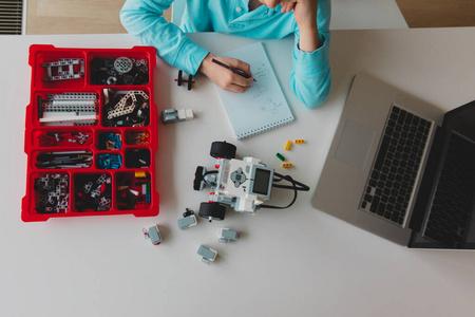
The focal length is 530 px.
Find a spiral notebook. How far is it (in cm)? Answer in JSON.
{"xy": [257, 98], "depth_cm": 129.8}
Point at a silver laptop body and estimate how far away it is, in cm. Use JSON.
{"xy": [364, 153], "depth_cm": 127.8}
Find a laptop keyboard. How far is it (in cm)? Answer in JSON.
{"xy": [396, 166], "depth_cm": 129.2}
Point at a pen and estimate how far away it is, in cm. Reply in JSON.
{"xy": [232, 69], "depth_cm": 126.1}
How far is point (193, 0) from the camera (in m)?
1.351
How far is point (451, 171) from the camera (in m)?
1.265
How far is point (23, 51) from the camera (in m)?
1.262
